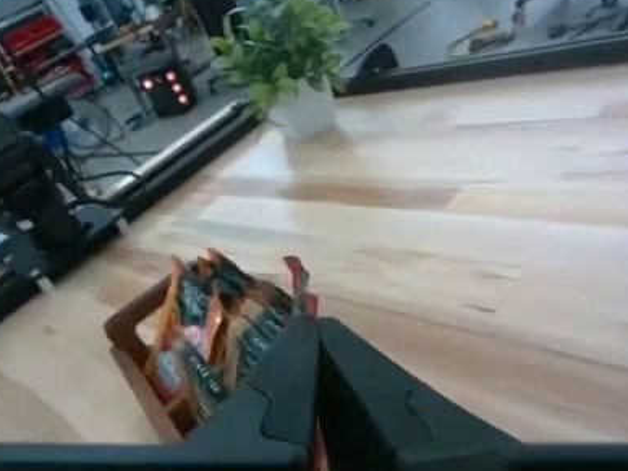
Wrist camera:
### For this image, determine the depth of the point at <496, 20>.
Looks like 3181 millimetres.

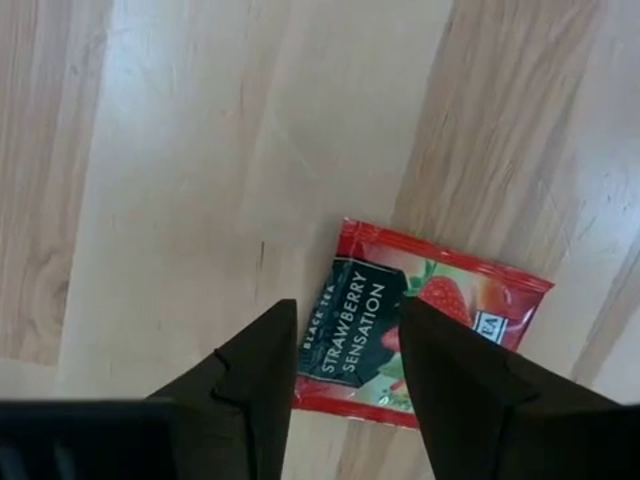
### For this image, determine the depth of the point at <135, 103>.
Looks like 117 millimetres.

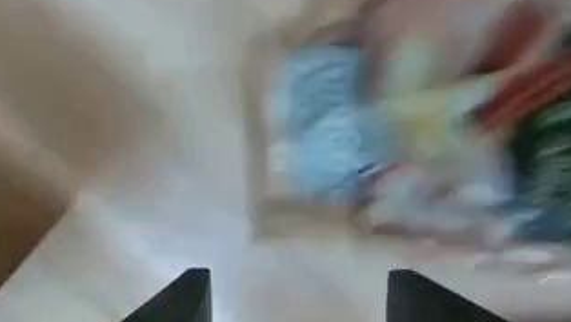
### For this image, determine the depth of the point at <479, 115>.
Looks like 100 millimetres.

